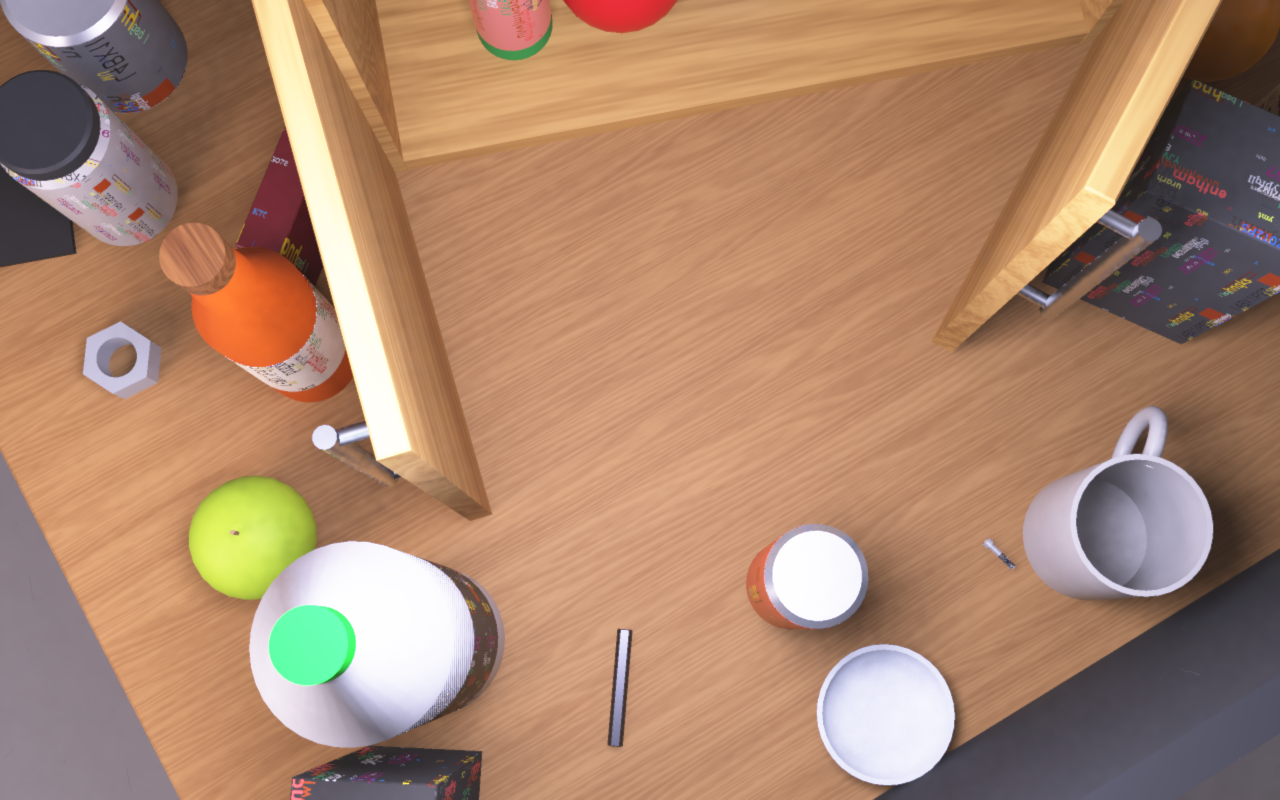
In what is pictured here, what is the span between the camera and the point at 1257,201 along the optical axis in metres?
0.69

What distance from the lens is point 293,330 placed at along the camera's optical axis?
28.33 inches

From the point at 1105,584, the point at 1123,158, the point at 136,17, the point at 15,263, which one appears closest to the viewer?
the point at 1123,158

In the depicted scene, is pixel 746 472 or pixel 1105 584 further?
pixel 746 472

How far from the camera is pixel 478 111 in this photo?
2.857 ft

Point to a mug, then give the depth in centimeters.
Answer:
[1121, 522], 83.9 centimeters

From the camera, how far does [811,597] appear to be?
70.3 centimetres

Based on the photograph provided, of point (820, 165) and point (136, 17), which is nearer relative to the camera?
point (136, 17)

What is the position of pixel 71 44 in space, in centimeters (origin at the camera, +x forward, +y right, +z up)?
(78.2, -31.9, 19.9)

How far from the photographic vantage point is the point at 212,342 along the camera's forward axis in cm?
71.5

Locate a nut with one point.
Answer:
(104, 351)

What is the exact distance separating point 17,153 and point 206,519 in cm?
22.0

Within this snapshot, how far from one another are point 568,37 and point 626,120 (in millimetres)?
66

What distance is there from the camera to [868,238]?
873 mm

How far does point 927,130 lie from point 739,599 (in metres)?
0.32

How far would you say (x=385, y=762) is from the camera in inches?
28.67

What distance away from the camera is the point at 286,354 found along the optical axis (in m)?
0.73

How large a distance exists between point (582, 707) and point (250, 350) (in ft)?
0.94

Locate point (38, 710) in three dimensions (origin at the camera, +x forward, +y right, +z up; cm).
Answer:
(165.3, -71.3, -36.8)
